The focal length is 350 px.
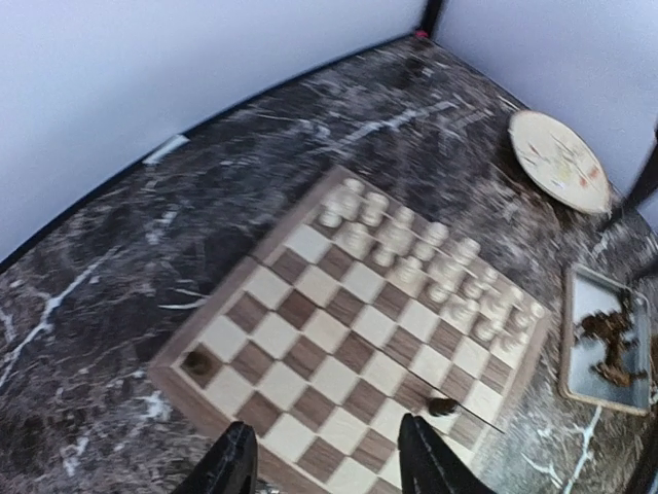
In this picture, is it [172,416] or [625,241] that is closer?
[172,416]

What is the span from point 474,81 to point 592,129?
254mm

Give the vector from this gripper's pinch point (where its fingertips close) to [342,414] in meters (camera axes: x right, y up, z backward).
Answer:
(0.016, -0.078, -0.169)

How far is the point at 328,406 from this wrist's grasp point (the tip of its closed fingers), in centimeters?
18.6

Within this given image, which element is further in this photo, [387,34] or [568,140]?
[387,34]

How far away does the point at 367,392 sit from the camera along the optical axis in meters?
0.271

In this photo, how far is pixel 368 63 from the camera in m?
0.524

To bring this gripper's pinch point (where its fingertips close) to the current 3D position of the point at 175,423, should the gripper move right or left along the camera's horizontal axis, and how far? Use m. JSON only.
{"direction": "left", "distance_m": 0.129}

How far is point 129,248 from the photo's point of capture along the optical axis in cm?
33.5

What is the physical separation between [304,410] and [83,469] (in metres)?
0.220

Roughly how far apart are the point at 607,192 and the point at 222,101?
596mm

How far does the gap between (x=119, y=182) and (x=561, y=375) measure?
55.4cm

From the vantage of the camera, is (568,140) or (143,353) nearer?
(143,353)

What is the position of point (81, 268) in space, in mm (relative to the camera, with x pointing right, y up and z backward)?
(-255, -21, -319)

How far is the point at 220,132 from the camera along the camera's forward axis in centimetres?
42.0

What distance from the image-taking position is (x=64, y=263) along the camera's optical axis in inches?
12.52

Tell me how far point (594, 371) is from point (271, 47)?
592mm

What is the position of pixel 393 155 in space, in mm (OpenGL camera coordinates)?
(91, 116, -427)

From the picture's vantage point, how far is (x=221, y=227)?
35.7 centimetres

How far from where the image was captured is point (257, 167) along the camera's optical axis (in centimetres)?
39.8

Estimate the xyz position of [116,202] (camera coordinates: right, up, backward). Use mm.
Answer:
(-235, 53, -359)

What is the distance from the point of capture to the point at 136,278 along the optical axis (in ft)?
1.056

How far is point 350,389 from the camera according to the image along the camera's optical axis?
27.1cm

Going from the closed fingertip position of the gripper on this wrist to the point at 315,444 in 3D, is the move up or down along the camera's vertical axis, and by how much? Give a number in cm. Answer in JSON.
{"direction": "down", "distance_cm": 9.9}

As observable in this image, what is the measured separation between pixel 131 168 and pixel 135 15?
0.193 meters

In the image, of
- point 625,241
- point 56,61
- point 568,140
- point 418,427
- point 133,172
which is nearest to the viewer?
point 418,427

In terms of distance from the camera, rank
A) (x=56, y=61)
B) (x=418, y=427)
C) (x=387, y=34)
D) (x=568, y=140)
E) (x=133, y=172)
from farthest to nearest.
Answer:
(x=387, y=34) > (x=568, y=140) > (x=133, y=172) > (x=56, y=61) > (x=418, y=427)
